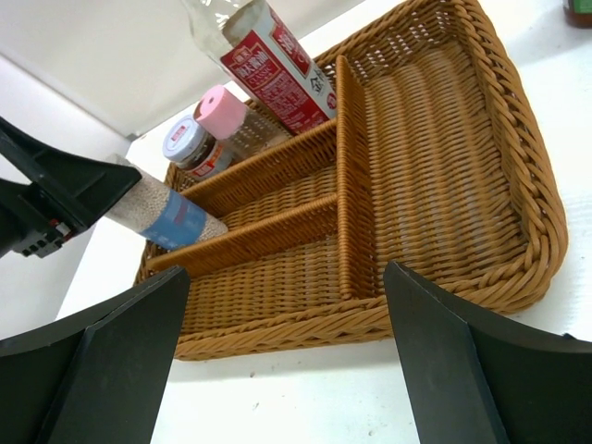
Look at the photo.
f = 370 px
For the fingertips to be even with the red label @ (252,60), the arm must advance 20 cm.
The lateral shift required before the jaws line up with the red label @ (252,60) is 3 cm left.
